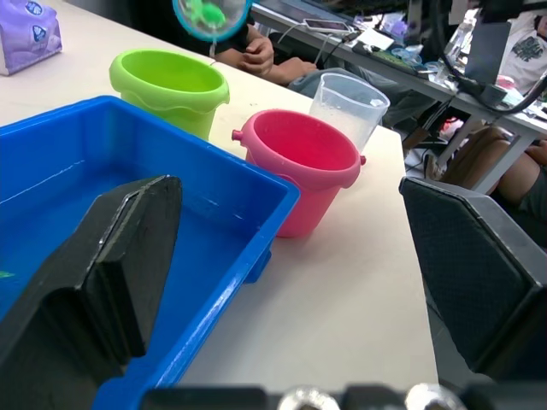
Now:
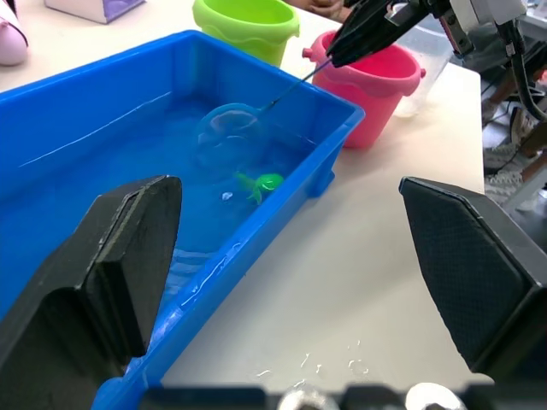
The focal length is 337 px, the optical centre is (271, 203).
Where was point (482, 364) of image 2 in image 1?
on the gripper
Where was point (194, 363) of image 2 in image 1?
out of view
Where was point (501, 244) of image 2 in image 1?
on the gripper
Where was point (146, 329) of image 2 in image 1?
on the gripper
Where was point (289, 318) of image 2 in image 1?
out of view
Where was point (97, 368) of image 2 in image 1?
on the gripper
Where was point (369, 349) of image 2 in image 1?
out of view
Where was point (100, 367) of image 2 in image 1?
on the gripper
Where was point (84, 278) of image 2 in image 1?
on the gripper
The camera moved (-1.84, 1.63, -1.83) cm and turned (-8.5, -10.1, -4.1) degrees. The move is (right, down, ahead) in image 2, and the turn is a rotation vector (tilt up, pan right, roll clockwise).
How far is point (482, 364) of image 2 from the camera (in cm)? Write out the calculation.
Match in image 1: it moves with the camera, so can't triangulate
Estimated depth: about 6.5 cm
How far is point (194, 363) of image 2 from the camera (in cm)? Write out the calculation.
Match in image 1: out of view, so can't triangulate
Estimated depth: about 20.3 cm
